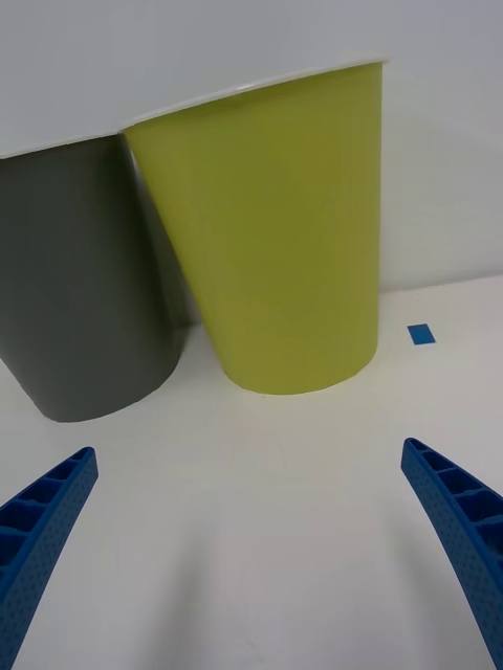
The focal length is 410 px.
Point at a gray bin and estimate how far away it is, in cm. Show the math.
Pixel: (85, 294)
Edge pixels: (36, 153), (107, 413)
Size in pixels = √((107 - 36)² + (413 - 153)²) = 270 px
Physical size ≈ 22.5 cm
Depth = focal length × physical size / size in pixels = 410 × 22.5 / 270 = 34.2 cm
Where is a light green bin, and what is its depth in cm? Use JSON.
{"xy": [284, 231], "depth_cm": 27.7}
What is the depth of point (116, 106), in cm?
39.6
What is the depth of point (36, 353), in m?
0.35
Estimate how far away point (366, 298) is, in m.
0.33
